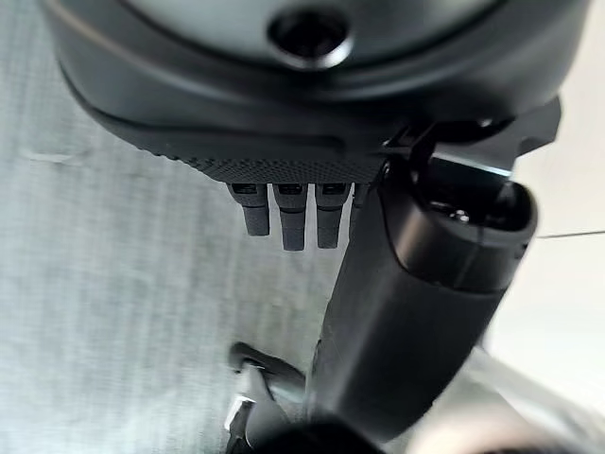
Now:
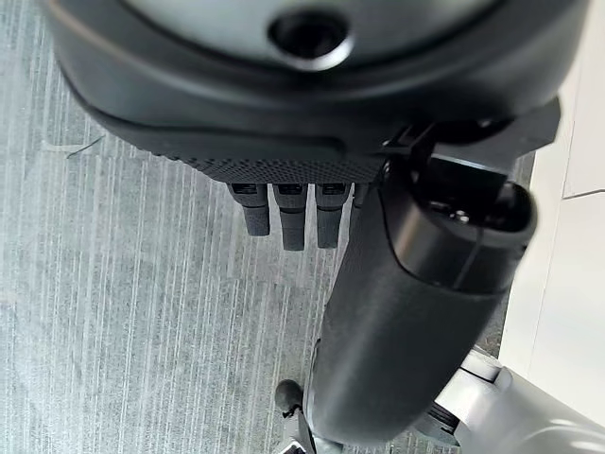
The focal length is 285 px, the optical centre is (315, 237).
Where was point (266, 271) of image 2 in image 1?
[265, 293]
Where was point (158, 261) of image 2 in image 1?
[152, 280]
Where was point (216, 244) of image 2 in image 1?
[215, 264]
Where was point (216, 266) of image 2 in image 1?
[214, 286]
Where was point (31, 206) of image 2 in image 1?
[8, 218]
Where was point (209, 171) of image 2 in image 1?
on the gripper
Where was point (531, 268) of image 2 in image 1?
hidden
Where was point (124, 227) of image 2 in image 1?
[115, 244]
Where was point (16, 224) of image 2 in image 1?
out of view
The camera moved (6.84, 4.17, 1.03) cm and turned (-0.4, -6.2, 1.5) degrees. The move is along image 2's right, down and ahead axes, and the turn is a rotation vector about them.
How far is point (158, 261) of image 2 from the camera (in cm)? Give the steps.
Same point in image 1: (152, 280)
Lens distortion: small
Without the rotation = (152, 280) rotated by (0.4, 6.2, -1.5) degrees = (192, 279)
Disparity in x = 192 - 158 = 34 px
Pixels from centre = 192 - 315 = -123 px
Depth = (focal length * move right - pixels from centre * move ahead) / disparity = (285 * 6.84 - (-123) * 1.03) / 34 = (1949.4 - (-126.69)) / 34 = 2076.09 / 34 = 61.1 cm
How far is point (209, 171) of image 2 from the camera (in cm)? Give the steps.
Same point in image 1: it moves with the camera, so can't triangulate
Depth: about 8.3 cm
